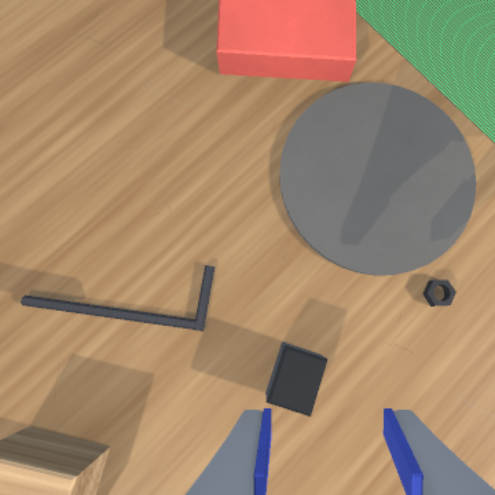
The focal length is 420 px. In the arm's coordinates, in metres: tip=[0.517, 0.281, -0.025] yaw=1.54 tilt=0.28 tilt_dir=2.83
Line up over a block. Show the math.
Block: pixel (296, 378)
Spot straight below the gripper: (306, 388)
Gap right in the image ≈ -0.004 m
Gap up in the image ≈ 0.005 m
Image right, in the arm's axes = (cos(yaw), sin(yaw)) = (cos(1.54), sin(1.54)) = (0.031, 1.000)
Image up, in the arm's axes = (-sin(yaw), cos(yaw)) = (-1.000, 0.031)
Move = gap right × image right + gap up × image up = -0.004 × (0.031, 1.000) + 0.005 × (-1.000, 0.031) = (-0.005, -0.004) m
Target = tip + move = (0.517, 0.281) + (-0.005, -0.004) = (0.512, 0.277) m
Distance to move = √((-0.005)² + (-0.004)²) = 0.006 m
Lined up before moving (within 0.02 m)? 0.006 < 0.02, so yes
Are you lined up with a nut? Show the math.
Nut: pixel (447, 293)
Spot straight below the gripper: (306, 388)
Gap right in the image ≈ 0.074 m
Gap up in the image ≈ 0.041 m
Image right, in the arm's axes = (cos(yaw), sin(yaw)) = (cos(1.54), sin(1.54)) = (0.031, 1.000)
Image up, in the arm's axes = (-sin(yaw), cos(yaw)) = (-1.000, 0.031)
Move = gap right × image right + gap up × image up = 0.074 × (0.031, 1.000) + 0.041 × (-1.000, 0.031) = (-0.039, 0.075) m
Target = tip + move = (0.517, 0.281) + (-0.039, 0.075) = (0.478, 0.356) m
Distance to move = √((-0.039)² + 0.075²) = 0.085 m
Lined up (within 0.02 m)? 0.085 ≥ 0.02, so no
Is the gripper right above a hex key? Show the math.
Hex key: pixel (129, 314)
Spot straight below the gripper: (306, 388)
Gap right in the image ≈ -0.081 m
Gap up in the image ≈ 0.032 m
Image right, in the arm's axes = (cos(yaw), sin(yaw)) = (cos(1.54), sin(1.54)) = (0.031, 1.000)
Image up, in the arm's axes = (-sin(yaw), cos(yaw)) = (-1.000, 0.031)
Move = gap right × image right + gap up × image up = -0.081 × (0.031, 1.000) + 0.032 × (-1.000, 0.031) = (-0.035, -0.080) m
Target = tip + move = (0.517, 0.281) + (-0.035, -0.080) = (0.482, 0.201) m
Distance to move = √((-0.035)² + (-0.080)²) = 0.087 m
Lined up (within 0.02 m)? 0.087 ≥ 0.02, so no
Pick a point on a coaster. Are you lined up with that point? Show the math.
Coaster: pixel (377, 179)
Spot straight below the gripper: (306, 388)
Gap right in the image ≈ 0.040 m
Gap up in the image ≈ 0.100 m
Image right, in the arm's axes = (cos(yaw), sin(yaw)) = (cos(1.54), sin(1.54)) = (0.031, 1.000)
Image up, in the arm's axes = (-sin(yaw), cos(yaw)) = (-1.000, 0.031)
Move = gap right × image right + gap up × image up = 0.040 × (0.031, 1.000) + 0.100 × (-1.000, 0.031) = (-0.099, 0.043) m
Target = tip + move = (0.517, 0.281) + (-0.099, 0.043) = (0.418, 0.324) m
Distance to move = √((-0.099)² + 0.043²) = 0.108 m
Lined up (within 0.02 m)? 0.108 ≥ 0.02, so no
